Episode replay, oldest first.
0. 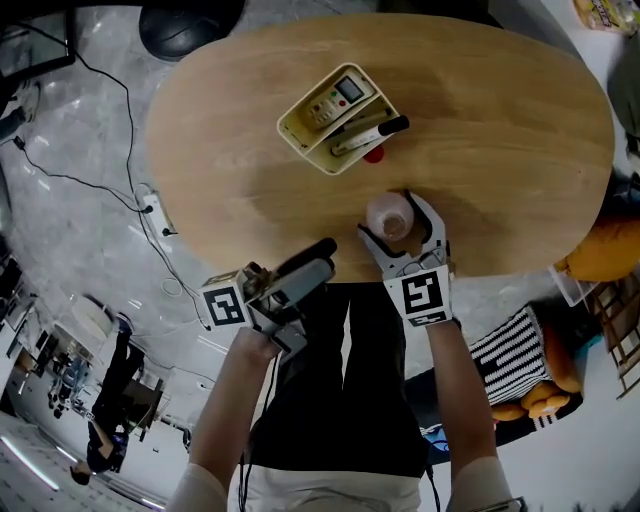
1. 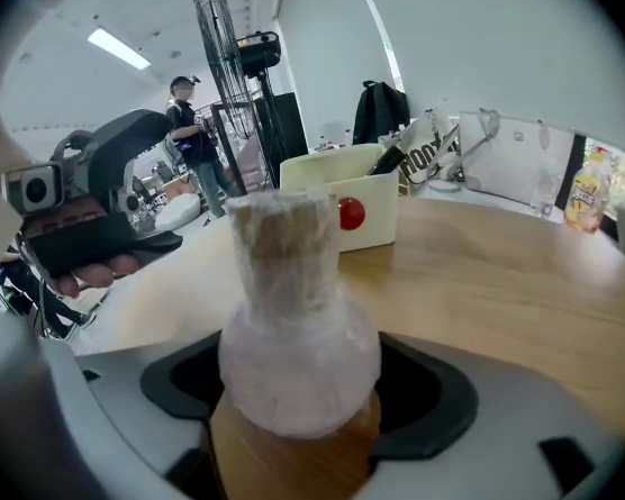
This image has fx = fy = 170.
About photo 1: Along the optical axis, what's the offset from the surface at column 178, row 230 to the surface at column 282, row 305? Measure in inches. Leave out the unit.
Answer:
-91.6
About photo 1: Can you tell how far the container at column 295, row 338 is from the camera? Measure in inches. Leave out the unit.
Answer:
2.8
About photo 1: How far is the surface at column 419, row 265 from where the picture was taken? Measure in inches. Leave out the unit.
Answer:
5.8
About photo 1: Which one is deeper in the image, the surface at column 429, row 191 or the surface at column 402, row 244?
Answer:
surface at column 429, row 191
